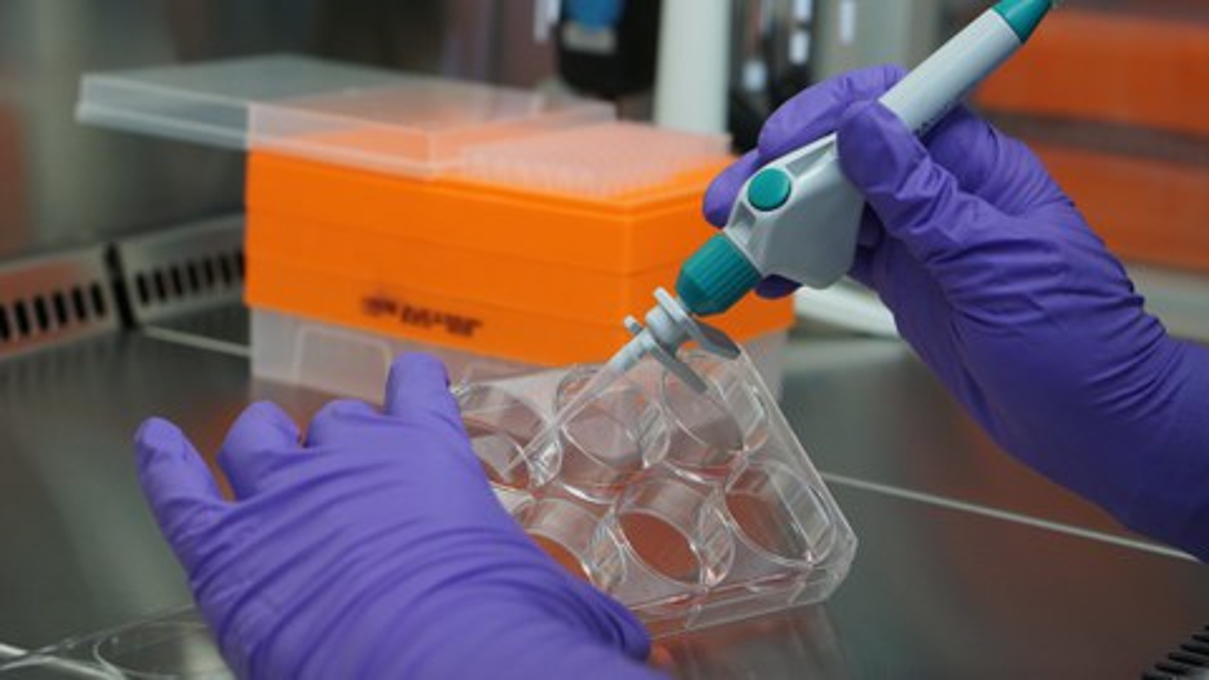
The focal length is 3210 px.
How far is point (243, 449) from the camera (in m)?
0.64
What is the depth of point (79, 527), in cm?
74.4
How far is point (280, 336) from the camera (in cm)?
85.8
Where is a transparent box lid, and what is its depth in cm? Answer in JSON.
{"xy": [323, 112], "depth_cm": 84.8}
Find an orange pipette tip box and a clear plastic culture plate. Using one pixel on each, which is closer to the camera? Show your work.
Orange pipette tip box: at (469, 316), depth ≈ 82.2 cm
Clear plastic culture plate: at (666, 492), depth ≈ 70.3 cm
Comparison: 70.3 < 82.2
Answer: clear plastic culture plate
